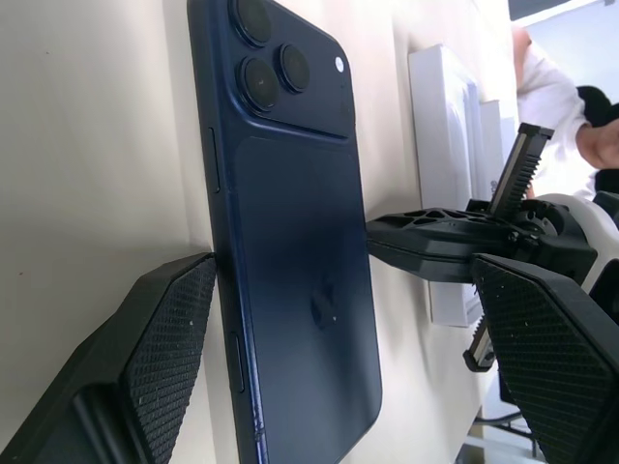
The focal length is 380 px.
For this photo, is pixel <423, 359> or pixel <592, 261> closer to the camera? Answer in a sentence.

Pretty sure it's pixel <592, 261>.

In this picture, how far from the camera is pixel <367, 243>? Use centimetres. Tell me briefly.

Roughly 15 centimeters.

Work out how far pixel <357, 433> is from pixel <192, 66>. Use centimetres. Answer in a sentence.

The distance is about 14 centimeters.

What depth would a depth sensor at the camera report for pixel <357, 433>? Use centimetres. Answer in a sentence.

Its depth is about 14 centimeters.

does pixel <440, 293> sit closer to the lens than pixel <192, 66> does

No.

